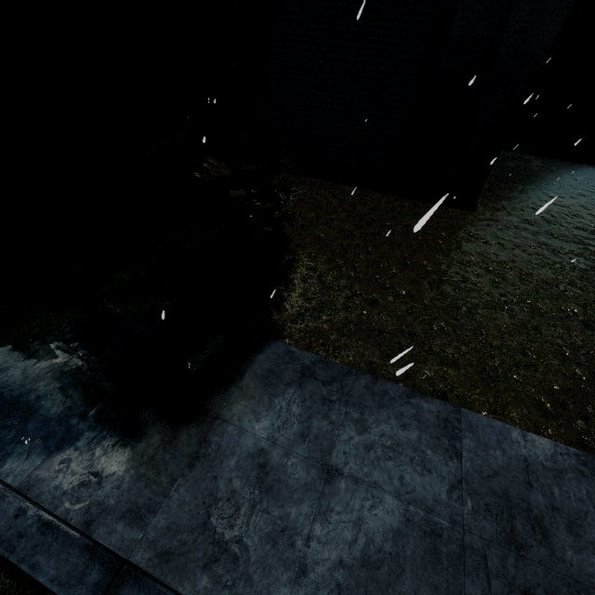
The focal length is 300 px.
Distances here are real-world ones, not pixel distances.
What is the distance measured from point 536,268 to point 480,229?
166cm

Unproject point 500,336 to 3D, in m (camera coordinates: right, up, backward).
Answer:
(3.16, -0.60, -4.63)

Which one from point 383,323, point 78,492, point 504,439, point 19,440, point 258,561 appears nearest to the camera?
point 258,561

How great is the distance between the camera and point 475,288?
5.50 metres

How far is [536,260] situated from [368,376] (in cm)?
534

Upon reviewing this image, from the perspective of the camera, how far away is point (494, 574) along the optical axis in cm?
240

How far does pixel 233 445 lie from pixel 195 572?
0.95 m

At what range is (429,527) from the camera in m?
2.61

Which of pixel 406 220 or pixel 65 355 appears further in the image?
pixel 406 220

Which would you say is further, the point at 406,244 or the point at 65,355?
the point at 406,244

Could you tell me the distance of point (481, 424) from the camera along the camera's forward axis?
3357 mm

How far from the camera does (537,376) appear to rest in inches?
161

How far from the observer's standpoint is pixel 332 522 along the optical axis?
8.47 ft

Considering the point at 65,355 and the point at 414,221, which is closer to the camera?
the point at 65,355

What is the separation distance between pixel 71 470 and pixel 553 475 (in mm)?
4678

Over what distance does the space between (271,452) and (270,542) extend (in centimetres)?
71

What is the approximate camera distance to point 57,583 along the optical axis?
2.18 meters

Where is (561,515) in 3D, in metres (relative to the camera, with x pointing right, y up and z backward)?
(2.44, -2.01, -2.74)

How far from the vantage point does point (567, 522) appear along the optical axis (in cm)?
270

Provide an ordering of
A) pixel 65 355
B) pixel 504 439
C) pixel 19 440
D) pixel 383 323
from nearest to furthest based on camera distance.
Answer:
pixel 19 440 → pixel 504 439 → pixel 65 355 → pixel 383 323

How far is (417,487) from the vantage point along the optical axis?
2834 millimetres

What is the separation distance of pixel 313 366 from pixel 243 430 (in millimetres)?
1147

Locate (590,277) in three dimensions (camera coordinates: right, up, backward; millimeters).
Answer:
(5973, 407, -6059)
